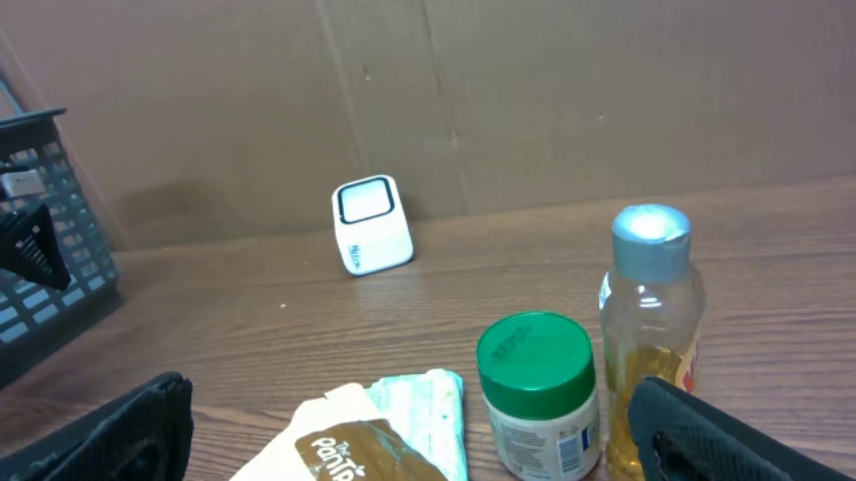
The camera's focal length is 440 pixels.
Depth-wise, along the approach, the scanner lies in front of the fingers by 42.3 centimeters.
Measured left/right from the fingertips, the scanner sits 6.9 centimeters to the left.
